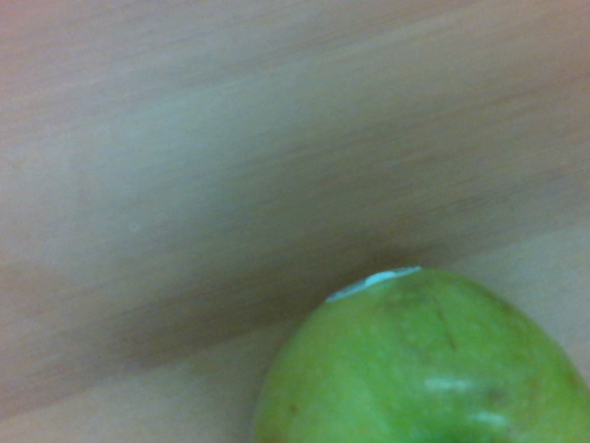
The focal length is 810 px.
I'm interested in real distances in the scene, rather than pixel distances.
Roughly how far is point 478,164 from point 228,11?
0.068 m

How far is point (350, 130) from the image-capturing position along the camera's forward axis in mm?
189

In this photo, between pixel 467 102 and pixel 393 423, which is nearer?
pixel 393 423

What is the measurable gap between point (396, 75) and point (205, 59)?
44mm

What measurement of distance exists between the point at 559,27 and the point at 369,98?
0.157 feet

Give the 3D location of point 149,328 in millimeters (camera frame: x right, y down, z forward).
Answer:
(-34, 25, 189)

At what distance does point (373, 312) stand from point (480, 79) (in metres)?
0.076

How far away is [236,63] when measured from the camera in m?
0.186

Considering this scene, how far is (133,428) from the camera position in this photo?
0.191 metres

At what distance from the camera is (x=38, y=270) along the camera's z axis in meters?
0.187

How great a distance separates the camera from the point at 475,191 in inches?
7.56

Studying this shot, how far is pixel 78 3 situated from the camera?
182 mm

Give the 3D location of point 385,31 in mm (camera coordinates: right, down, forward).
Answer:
(21, -44, 187)

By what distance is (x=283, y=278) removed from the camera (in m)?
0.191

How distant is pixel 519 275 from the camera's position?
195mm

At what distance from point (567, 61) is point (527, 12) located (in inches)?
0.59

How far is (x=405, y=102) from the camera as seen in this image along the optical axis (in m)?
0.189

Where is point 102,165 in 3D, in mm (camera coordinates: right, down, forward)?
(-44, -13, 186)

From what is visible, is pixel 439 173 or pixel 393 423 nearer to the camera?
pixel 393 423

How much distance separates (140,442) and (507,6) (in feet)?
0.436
